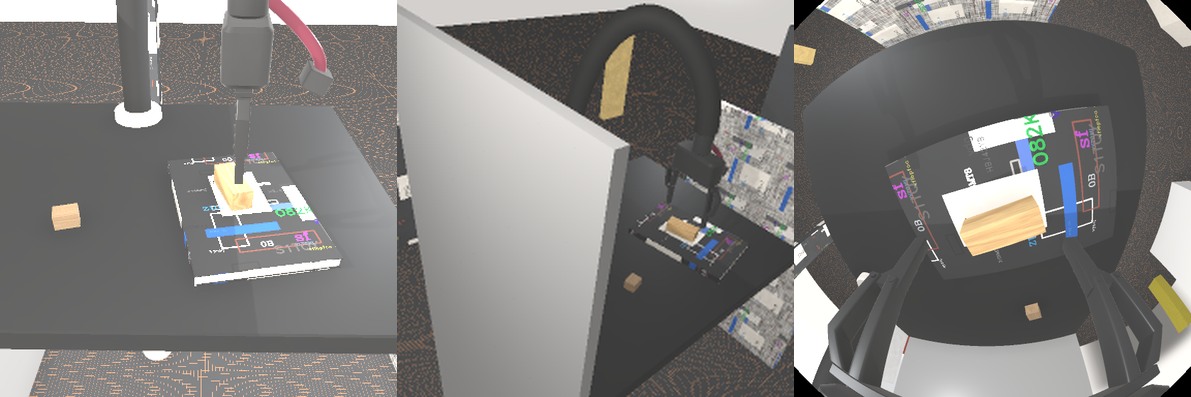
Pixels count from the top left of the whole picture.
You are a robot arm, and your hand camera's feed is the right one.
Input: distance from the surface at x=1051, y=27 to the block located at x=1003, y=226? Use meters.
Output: ~0.230 meters
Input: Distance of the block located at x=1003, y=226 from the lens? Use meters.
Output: ~0.139 meters
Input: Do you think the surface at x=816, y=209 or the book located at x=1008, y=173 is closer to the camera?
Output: the book located at x=1008, y=173
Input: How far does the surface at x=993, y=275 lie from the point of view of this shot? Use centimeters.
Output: ~22.0 centimeters
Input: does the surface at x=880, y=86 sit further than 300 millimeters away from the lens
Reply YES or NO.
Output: NO
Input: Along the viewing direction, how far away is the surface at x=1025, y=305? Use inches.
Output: ~10.0 inches
